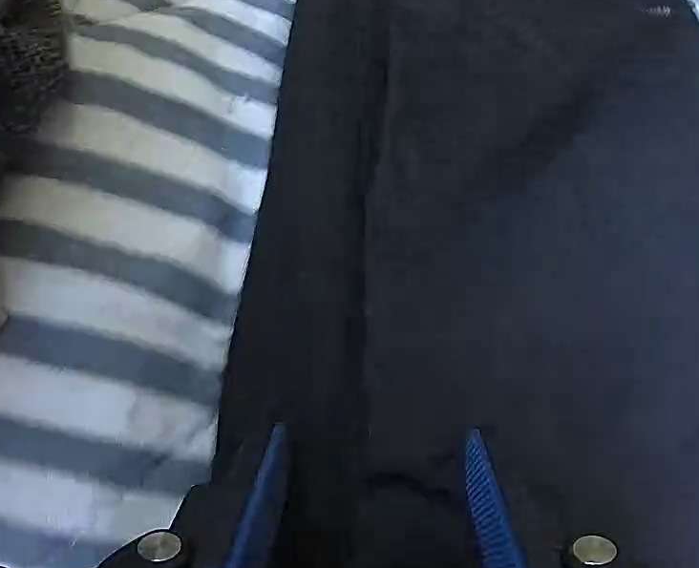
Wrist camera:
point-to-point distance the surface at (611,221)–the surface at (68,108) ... 17.0 cm.
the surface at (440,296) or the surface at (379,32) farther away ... The surface at (379,32).
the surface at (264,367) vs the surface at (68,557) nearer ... The surface at (68,557).
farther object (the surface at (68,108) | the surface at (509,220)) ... The surface at (509,220).
